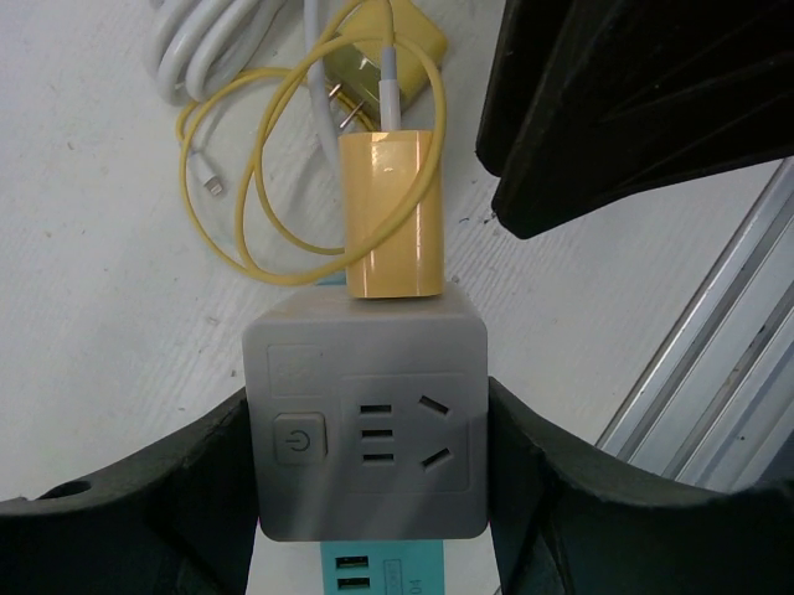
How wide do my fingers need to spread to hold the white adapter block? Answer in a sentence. The real-world width of the white adapter block is close to 0.057 m.
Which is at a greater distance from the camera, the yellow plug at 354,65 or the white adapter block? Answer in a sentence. In terms of distance to the camera, between the yellow plug at 354,65 and the white adapter block the larger belongs to the yellow plug.
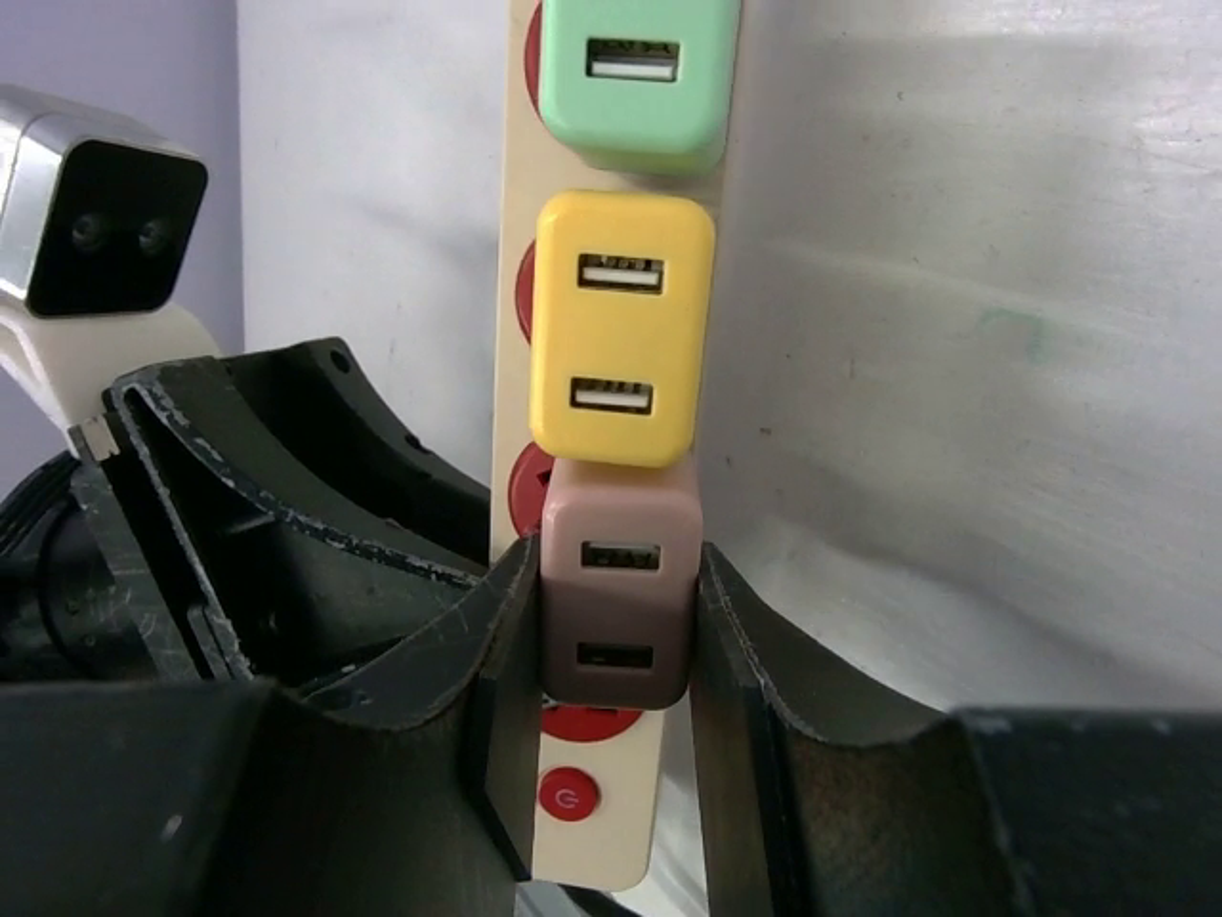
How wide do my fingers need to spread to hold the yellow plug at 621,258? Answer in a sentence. The real-world width of the yellow plug at 621,258 is close to 0.026 m.
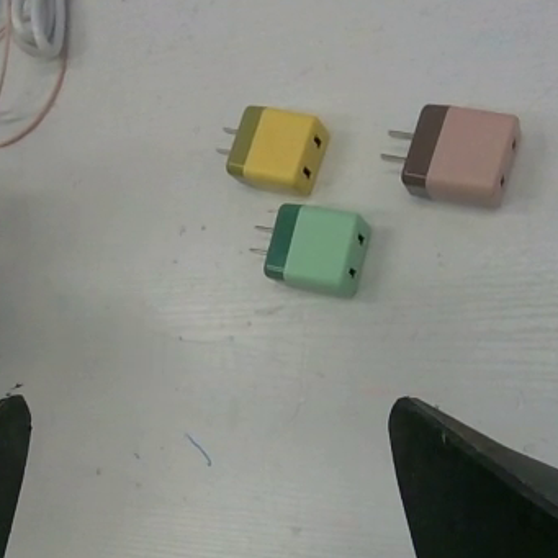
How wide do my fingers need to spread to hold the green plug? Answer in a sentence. The real-world width of the green plug is close to 0.050 m.
